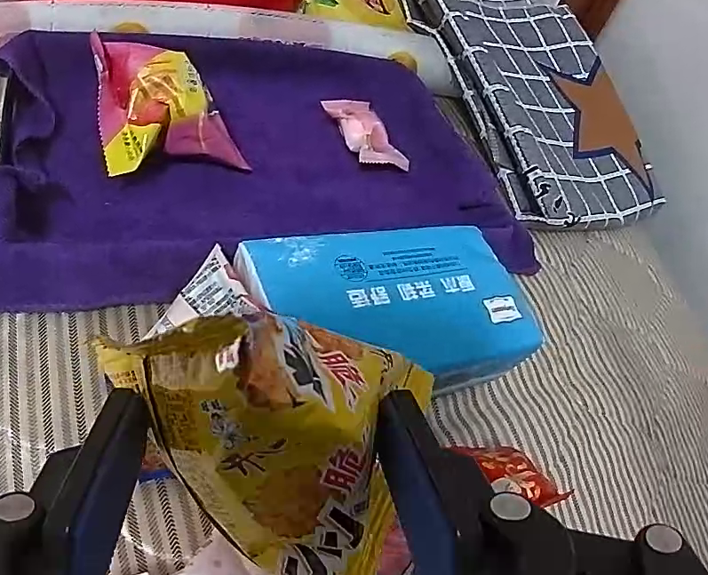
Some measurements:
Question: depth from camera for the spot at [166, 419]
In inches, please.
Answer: Depth: 4.0 inches.

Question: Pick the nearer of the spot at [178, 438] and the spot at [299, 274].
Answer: Looks like the spot at [178, 438].

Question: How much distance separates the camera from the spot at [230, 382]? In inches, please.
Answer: Estimated at 3.4 inches.

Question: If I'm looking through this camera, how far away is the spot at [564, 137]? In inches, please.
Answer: About 20.7 inches from the camera.

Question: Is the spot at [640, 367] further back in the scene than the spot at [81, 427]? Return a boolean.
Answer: true

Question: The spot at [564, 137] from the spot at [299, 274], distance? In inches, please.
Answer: 15.8 inches or so.

